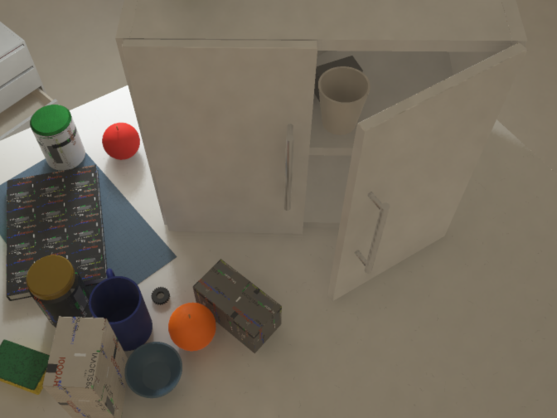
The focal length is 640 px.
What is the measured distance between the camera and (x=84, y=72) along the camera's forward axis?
8.229ft

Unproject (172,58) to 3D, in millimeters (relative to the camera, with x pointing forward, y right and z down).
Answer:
(770, -129, -184)

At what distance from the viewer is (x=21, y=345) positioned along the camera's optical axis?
96.4 cm

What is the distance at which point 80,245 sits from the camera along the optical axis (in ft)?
3.52

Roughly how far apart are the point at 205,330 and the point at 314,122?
354 mm

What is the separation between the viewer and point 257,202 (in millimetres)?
1031

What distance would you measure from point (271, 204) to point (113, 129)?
34.5 centimetres

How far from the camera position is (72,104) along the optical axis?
241.5 centimetres

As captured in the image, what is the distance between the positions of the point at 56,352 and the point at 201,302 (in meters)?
0.26

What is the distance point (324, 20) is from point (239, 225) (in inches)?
16.55

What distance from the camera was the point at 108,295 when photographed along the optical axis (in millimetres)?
974

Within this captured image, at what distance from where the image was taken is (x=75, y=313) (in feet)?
3.18

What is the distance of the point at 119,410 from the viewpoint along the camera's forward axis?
0.92m

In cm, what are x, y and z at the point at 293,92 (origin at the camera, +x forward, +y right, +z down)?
(81.8, 1.8, -15.0)

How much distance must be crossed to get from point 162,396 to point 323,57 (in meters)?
0.59

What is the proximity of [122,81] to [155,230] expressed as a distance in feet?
5.00

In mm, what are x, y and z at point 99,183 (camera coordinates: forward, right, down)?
(1166, -333, -47)

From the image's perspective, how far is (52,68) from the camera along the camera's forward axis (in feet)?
8.27
